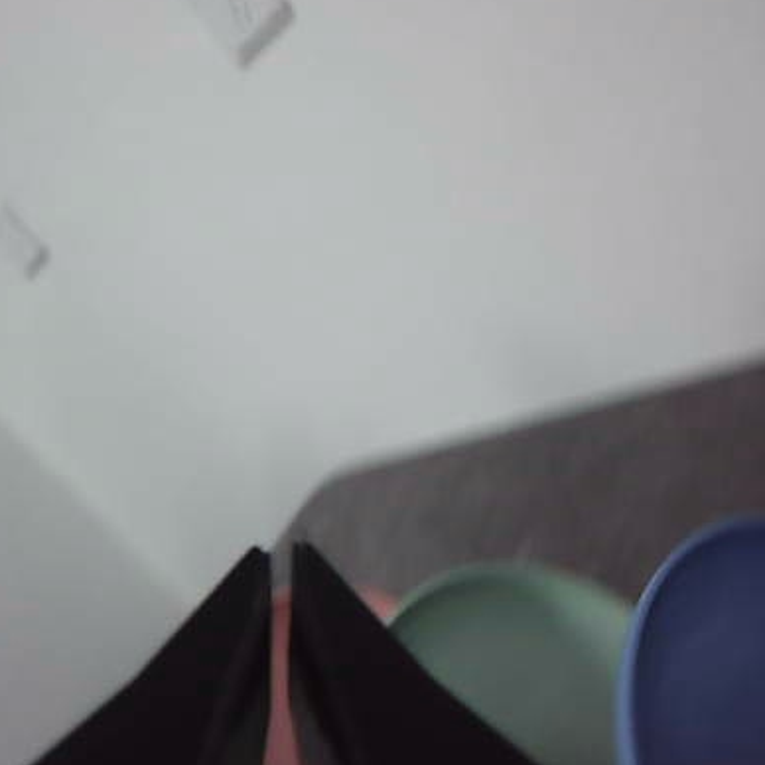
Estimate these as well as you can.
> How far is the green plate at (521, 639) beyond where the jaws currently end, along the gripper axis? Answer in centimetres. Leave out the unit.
27
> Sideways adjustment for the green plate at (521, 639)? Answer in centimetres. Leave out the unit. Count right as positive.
13
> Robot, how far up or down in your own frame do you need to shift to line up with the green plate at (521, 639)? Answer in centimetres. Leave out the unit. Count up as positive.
-23
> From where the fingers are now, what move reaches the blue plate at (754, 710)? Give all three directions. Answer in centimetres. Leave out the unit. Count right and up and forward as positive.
18, -18, 16
